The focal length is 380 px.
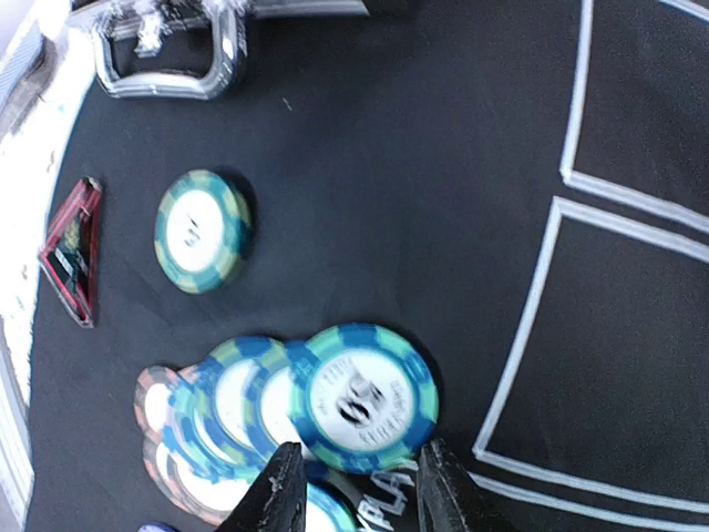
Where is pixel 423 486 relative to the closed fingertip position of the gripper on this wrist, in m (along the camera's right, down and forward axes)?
(0.017, 0.009, -0.003)

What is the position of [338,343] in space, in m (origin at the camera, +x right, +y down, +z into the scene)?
(-0.005, 0.021, 0.100)

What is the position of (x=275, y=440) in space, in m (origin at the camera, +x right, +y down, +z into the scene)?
(-0.023, 0.051, 0.099)

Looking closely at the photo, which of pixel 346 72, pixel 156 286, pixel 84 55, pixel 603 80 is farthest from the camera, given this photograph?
pixel 84 55

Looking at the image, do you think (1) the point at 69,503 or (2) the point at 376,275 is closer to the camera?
(2) the point at 376,275

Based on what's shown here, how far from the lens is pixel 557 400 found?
83 millimetres

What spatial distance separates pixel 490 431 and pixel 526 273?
42 millimetres

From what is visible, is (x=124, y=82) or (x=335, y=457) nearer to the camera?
(x=335, y=457)

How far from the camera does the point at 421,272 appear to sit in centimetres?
9.8

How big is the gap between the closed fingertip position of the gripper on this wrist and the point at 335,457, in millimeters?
7

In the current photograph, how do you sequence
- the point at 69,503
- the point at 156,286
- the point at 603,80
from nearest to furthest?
1. the point at 603,80
2. the point at 156,286
3. the point at 69,503

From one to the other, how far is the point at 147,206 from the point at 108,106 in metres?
0.08

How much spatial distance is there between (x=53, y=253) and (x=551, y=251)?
22.3cm

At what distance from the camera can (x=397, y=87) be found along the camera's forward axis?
0.10 m

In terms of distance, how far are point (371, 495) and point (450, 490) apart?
0.133 ft

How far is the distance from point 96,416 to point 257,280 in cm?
12.3

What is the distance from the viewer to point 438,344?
0.312 feet

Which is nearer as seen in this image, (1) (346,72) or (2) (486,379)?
(2) (486,379)

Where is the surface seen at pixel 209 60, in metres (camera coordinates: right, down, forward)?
(-0.060, -0.082, 0.130)

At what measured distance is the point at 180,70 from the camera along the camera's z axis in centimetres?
13.7

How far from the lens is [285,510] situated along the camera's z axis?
74mm

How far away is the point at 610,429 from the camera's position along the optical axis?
7.7 cm

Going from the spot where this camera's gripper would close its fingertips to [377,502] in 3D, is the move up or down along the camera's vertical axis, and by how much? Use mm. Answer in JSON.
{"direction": "down", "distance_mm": 19}

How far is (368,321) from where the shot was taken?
0.10m

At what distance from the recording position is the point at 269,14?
119 millimetres

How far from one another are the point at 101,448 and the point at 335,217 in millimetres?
165

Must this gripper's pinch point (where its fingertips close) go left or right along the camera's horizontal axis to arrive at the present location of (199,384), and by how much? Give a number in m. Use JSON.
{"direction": "left", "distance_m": 0.051}
